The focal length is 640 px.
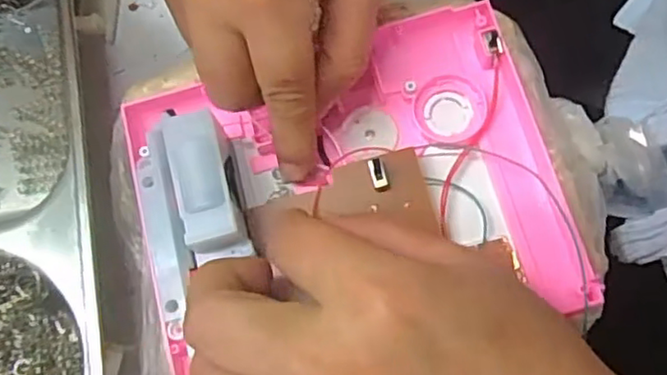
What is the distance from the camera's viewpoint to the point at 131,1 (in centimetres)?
33.1

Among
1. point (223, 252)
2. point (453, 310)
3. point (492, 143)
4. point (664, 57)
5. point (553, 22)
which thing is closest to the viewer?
point (453, 310)

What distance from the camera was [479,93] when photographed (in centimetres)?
27.4

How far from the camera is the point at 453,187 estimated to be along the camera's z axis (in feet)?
0.876

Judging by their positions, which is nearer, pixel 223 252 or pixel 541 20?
pixel 223 252

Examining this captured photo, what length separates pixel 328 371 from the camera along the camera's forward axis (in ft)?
0.584

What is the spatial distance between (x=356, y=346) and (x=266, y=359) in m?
0.027

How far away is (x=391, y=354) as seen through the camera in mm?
177

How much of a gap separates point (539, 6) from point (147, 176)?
0.985 ft

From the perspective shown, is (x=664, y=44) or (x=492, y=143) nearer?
(x=492, y=143)

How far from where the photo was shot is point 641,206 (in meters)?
0.309

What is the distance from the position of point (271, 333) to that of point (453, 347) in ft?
0.168

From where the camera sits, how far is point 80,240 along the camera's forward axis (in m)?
0.265

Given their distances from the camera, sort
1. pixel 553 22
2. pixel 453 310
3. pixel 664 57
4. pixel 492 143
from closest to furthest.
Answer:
pixel 453 310 → pixel 492 143 → pixel 664 57 → pixel 553 22

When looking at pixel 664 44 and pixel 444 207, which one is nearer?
pixel 444 207

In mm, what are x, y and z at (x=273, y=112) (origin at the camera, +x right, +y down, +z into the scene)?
(-22, -28, 239)

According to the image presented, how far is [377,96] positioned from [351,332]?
5.01 inches

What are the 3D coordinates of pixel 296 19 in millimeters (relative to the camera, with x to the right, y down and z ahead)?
(-12, -54, 208)

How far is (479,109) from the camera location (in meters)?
0.273

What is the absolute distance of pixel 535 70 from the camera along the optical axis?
27.3 centimetres

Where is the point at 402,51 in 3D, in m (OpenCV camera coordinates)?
(0.030, -0.060, 0.283)

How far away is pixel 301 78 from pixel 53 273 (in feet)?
0.423

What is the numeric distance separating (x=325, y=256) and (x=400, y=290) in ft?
0.086
